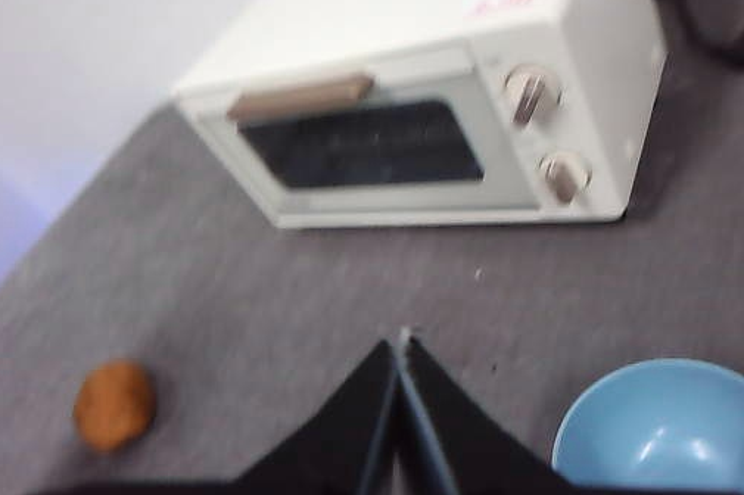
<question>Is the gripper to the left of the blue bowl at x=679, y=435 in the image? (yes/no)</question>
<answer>Yes</answer>
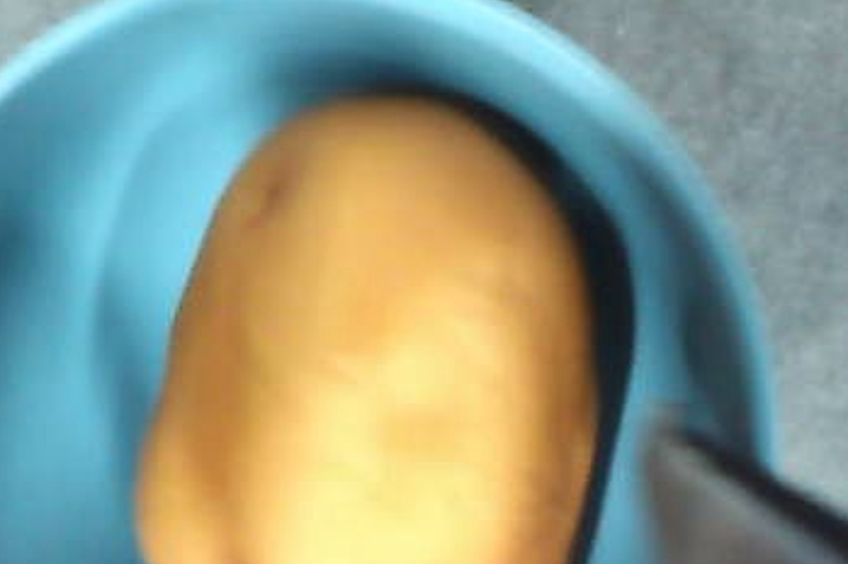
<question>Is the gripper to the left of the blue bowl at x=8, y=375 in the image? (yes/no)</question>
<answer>No</answer>
